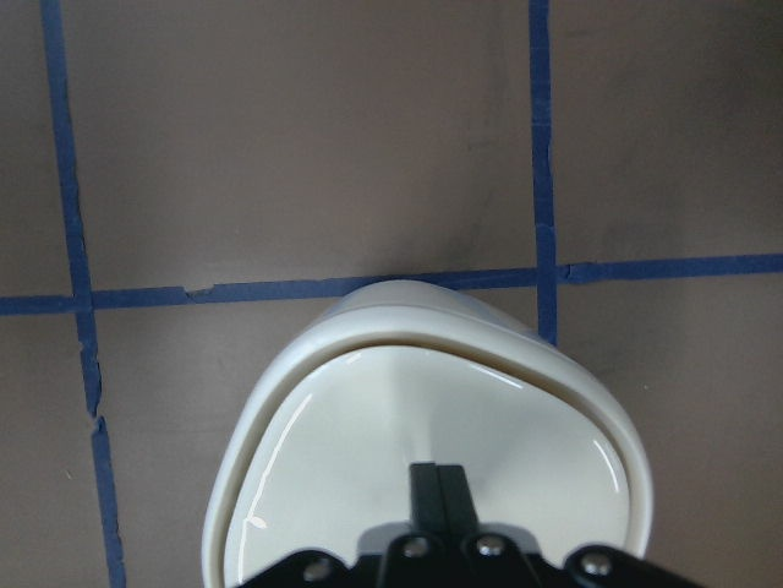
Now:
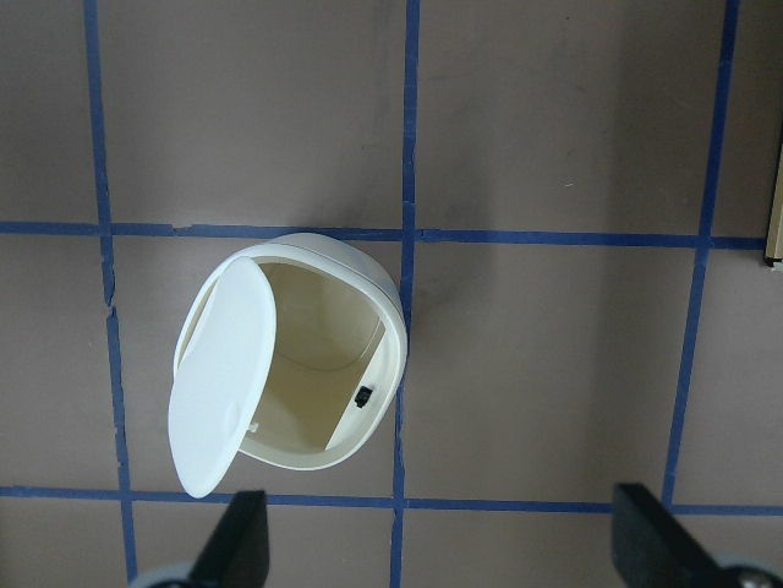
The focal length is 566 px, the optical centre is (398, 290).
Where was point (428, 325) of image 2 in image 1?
hidden
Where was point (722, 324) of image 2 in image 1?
out of view
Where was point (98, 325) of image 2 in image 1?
[79, 446]
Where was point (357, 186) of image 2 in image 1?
[464, 207]
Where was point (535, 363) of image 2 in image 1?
[751, 458]
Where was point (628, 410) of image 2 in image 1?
out of view
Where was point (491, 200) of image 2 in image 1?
[672, 212]
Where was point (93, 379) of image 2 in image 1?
[76, 528]
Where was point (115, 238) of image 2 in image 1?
[98, 313]
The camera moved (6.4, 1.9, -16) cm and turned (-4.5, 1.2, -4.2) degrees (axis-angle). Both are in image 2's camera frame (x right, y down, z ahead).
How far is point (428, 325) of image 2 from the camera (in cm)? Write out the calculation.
In image 1: hidden, so can't triangulate
Depth ≈ 47.1 cm
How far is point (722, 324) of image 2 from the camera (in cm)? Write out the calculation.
In image 1: out of view, so can't triangulate
Depth ≈ 46.9 cm
